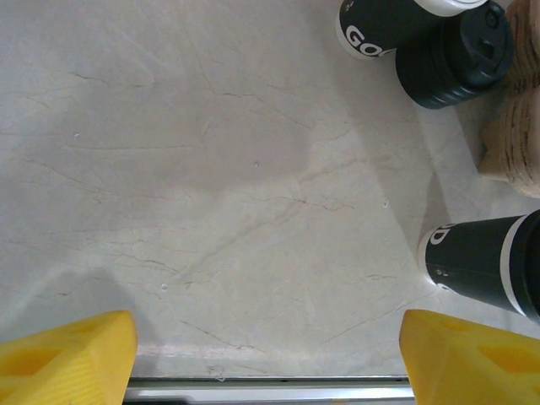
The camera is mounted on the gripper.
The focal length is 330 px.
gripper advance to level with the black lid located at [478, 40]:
25 centimeters
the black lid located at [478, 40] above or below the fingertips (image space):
above
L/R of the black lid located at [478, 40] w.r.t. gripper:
right
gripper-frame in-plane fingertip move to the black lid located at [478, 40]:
right: 19 centimeters, up: 8 centimeters
